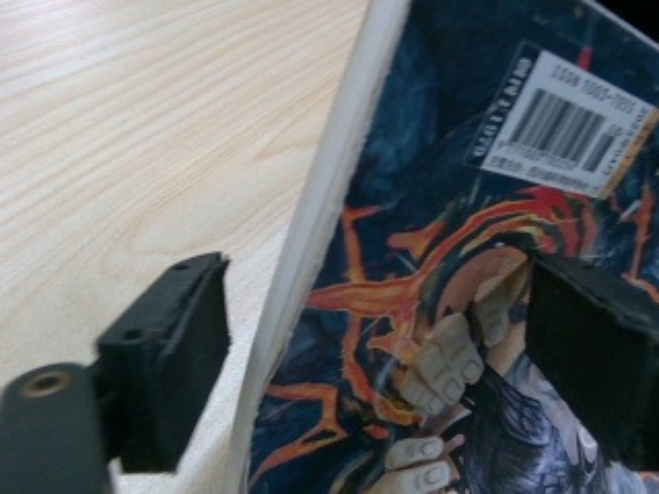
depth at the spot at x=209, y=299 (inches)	3.5
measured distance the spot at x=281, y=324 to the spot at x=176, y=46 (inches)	8.8
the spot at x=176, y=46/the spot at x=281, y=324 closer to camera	spot at x=281, y=324
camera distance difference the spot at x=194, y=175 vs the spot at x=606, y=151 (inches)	3.7
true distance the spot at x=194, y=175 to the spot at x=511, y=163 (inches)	5.5
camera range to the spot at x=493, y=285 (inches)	4.0
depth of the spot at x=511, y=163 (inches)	3.6
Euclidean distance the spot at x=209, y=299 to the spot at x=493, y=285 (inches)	2.5
